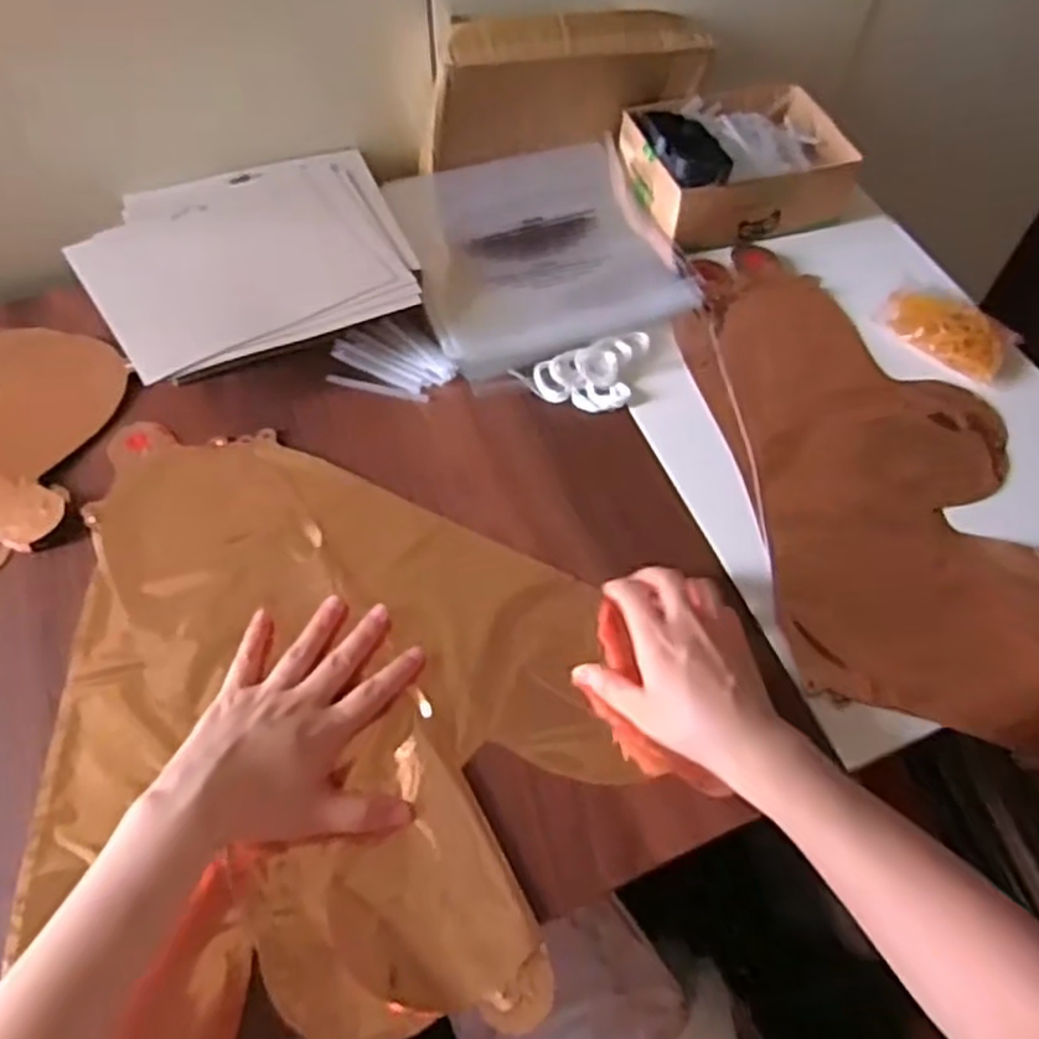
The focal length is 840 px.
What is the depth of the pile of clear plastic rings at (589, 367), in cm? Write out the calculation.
Opposite edges: (528, 379), (649, 352)
Physical size ≈ 9.7 cm
Size in pixels = √((649 − 528)² + (379 − 352)²) = 124 px
Distance from the camera = focal length × physical size / size in pixels = 840 × 9.7 / 124 = 65.7 cm
